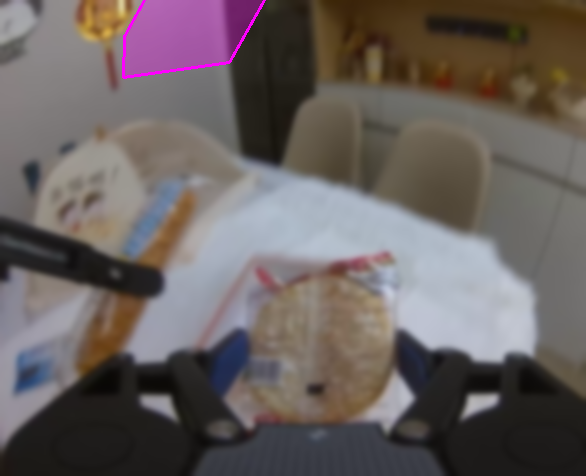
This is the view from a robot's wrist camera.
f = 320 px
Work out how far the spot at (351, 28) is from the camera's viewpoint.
1.5 metres.
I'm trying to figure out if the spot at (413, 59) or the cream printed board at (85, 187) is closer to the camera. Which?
The cream printed board at (85, 187).
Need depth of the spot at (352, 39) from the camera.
1.5 metres.
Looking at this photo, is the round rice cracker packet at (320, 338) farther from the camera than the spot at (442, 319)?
No.
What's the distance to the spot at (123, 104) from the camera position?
1.7 metres.
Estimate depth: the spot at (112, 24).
1.4 metres.
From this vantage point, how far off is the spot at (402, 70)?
1.4 metres.
